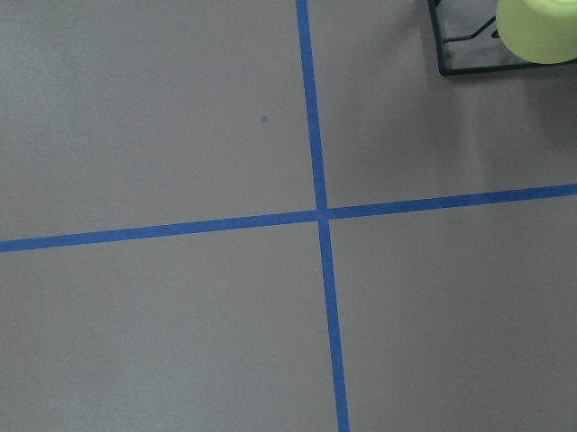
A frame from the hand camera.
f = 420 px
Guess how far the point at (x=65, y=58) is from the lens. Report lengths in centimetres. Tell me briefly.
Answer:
The range from the camera to the point at (x=65, y=58) is 38.6 cm.
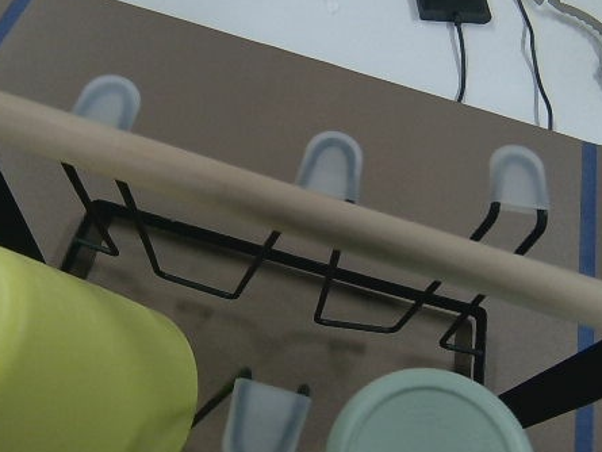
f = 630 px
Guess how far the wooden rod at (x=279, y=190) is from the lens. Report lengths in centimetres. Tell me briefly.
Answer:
The range from the camera to the wooden rod at (x=279, y=190) is 17.3 cm.
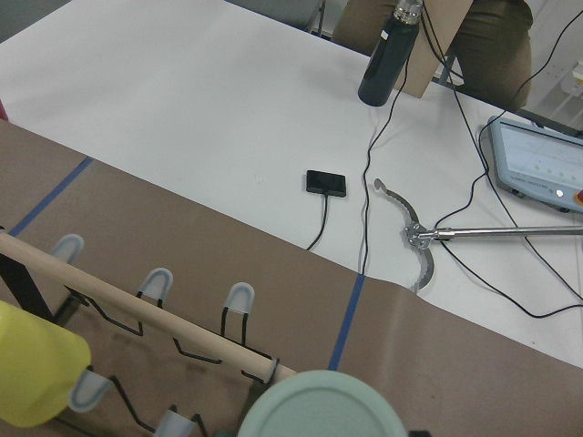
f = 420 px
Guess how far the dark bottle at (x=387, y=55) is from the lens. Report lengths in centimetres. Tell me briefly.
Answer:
The range from the camera to the dark bottle at (x=387, y=55) is 85.7 cm.
